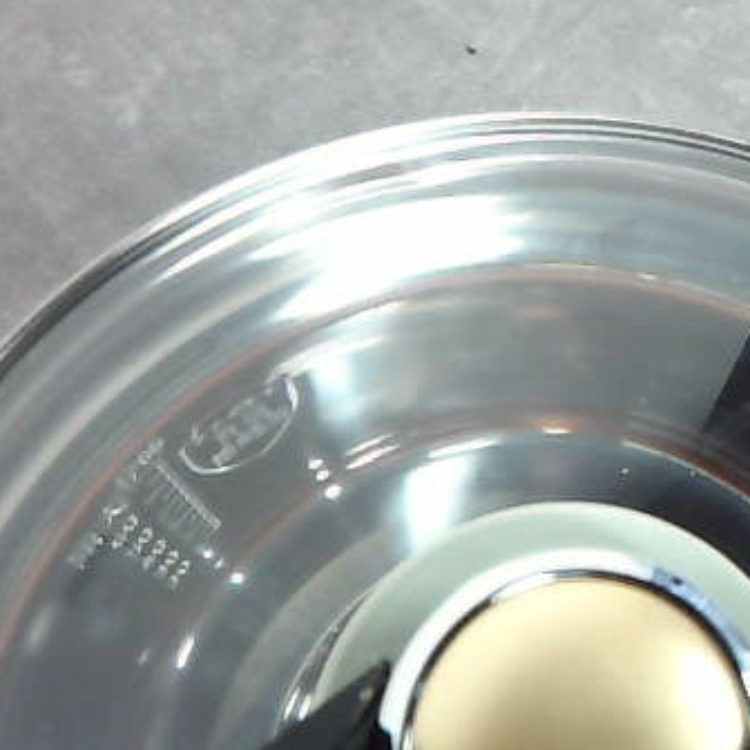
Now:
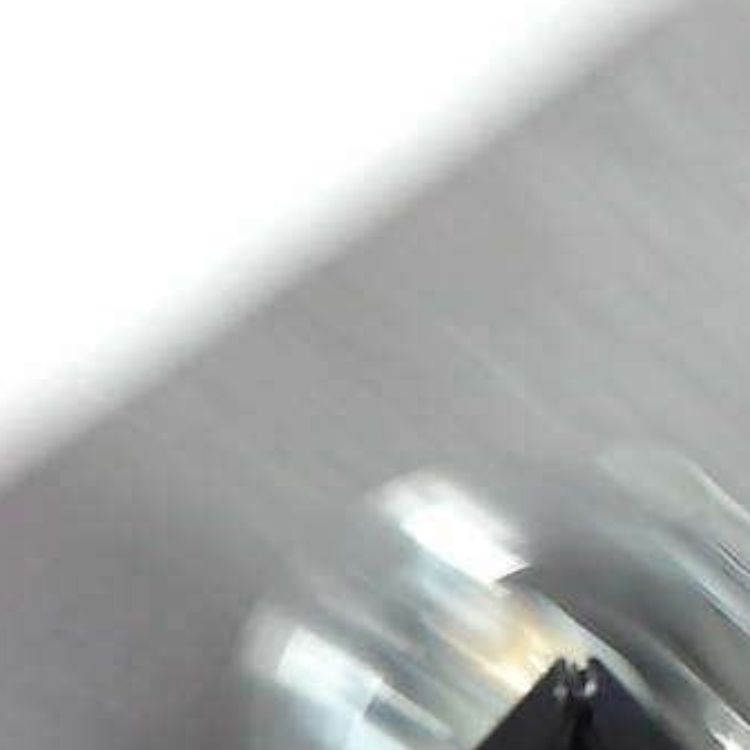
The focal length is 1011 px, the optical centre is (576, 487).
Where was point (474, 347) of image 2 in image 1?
out of view
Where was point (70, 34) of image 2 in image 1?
out of view
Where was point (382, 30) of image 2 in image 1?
out of view
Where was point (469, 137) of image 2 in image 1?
out of view
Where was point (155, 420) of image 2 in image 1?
out of view
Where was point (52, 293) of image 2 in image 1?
out of view
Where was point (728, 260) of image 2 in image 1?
out of view
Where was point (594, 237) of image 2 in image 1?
out of view
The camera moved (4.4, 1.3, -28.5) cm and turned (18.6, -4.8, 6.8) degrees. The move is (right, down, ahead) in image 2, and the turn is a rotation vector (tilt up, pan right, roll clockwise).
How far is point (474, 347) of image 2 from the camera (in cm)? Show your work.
In image 1: out of view, so can't triangulate
Estimated depth: about 74.4 cm
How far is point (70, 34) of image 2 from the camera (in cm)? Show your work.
In image 1: out of view, so can't triangulate
Estimated depth: about 64.2 cm
